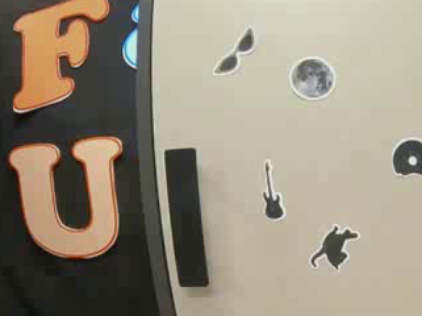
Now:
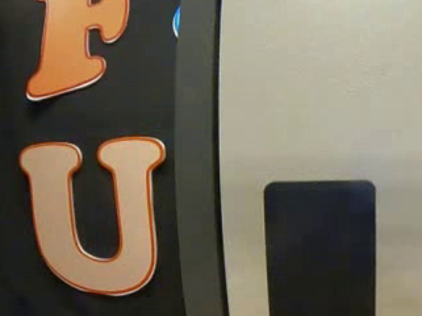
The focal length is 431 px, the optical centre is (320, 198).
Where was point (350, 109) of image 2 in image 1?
[195, 126]
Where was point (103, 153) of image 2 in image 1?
[76, 149]
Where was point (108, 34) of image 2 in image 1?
[74, 60]
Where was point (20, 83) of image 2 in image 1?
[6, 99]
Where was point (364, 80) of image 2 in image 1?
[200, 115]
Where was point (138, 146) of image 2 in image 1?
[102, 143]
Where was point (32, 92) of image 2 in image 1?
[17, 106]
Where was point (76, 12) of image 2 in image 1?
[48, 42]
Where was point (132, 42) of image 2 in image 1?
[93, 66]
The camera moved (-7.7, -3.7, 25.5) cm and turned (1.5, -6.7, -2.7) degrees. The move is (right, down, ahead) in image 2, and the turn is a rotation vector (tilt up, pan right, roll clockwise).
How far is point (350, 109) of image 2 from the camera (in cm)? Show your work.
Same point in image 1: (195, 126)
Lens distortion: too large to triangulate
Depth by eye ≈ 14.1 cm
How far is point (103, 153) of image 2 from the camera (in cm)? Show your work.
Same point in image 1: (76, 149)
Lens distortion: too large to triangulate
Depth by eye ≈ 64.5 cm
